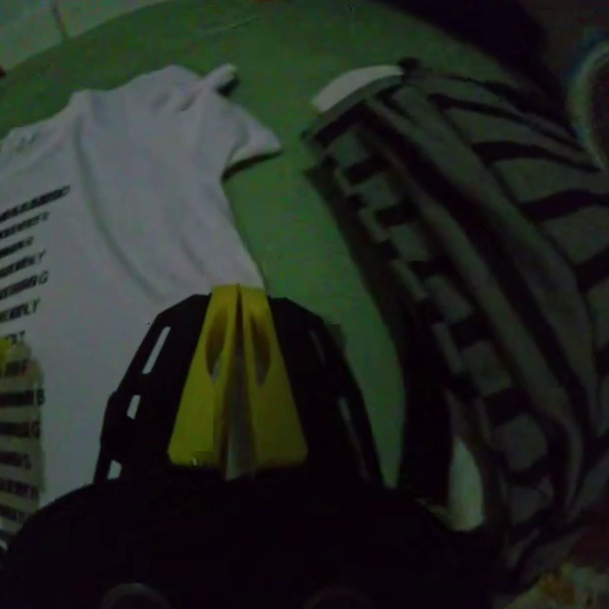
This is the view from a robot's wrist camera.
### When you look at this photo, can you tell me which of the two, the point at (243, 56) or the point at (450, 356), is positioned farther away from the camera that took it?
Of the point at (243, 56) and the point at (450, 356), the one sitting further away is the point at (243, 56).

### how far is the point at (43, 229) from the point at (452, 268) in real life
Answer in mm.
The point at (452, 268) and the point at (43, 229) sit about 436 millimeters from each other.

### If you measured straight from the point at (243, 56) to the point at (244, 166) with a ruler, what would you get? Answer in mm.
distance from the point at (243, 56) to the point at (244, 166) is roughly 342 millimeters

